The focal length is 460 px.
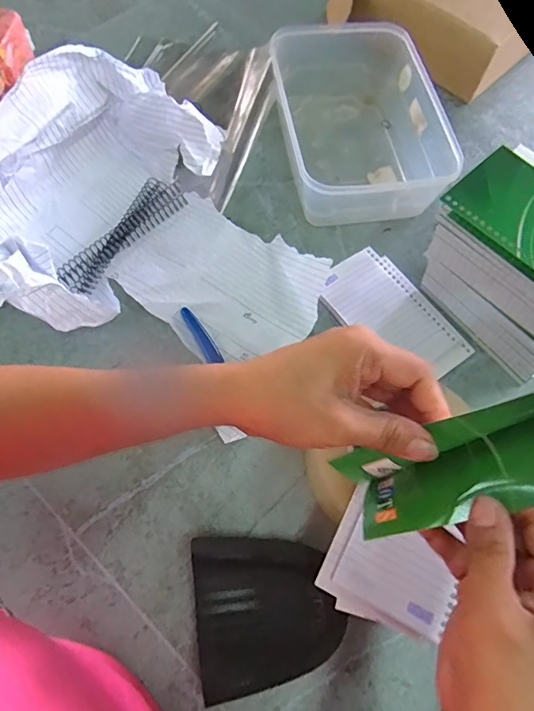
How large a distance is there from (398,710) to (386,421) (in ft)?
0.76

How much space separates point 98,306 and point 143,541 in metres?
0.19

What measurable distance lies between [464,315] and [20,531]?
42.1cm

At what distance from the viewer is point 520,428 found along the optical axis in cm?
23.6

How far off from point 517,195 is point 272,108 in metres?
0.32

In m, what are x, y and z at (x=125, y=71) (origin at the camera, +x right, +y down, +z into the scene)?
(-0.134, -0.270, 0.436)

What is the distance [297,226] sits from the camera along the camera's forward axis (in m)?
0.48

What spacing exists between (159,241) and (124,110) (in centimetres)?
13.2

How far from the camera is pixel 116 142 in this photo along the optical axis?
0.49m

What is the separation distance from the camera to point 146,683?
31.8cm

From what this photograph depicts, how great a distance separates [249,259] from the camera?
0.45 metres

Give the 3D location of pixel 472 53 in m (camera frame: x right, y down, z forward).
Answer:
(0.245, -0.360, 0.545)

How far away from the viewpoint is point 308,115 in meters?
0.55

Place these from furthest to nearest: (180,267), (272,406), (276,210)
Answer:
(276,210) → (180,267) → (272,406)

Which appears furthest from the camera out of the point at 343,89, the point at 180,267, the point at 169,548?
the point at 343,89

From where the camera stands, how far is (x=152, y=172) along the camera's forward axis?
0.49 meters

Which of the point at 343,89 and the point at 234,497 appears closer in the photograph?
the point at 234,497

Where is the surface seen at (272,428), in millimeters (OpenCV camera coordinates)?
(3, 37, 230)

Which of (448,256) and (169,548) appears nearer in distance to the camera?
(169,548)

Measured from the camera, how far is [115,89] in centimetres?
44.2

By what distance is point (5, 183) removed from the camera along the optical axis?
1.348ft

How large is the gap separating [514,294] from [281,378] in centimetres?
24.1

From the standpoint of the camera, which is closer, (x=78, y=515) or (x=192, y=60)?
(x=78, y=515)
